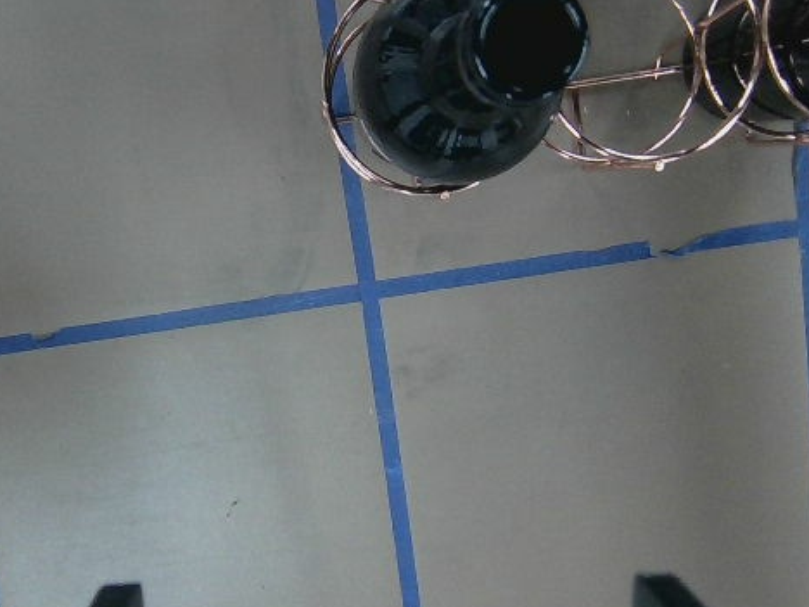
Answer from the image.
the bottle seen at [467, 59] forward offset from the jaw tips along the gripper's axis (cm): 2.9
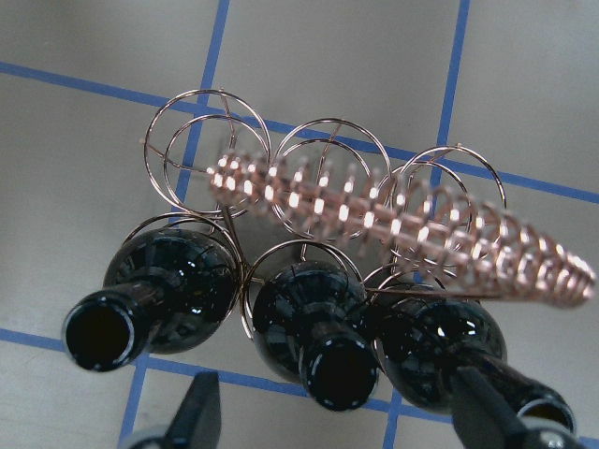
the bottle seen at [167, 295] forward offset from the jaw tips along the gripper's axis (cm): 3.1
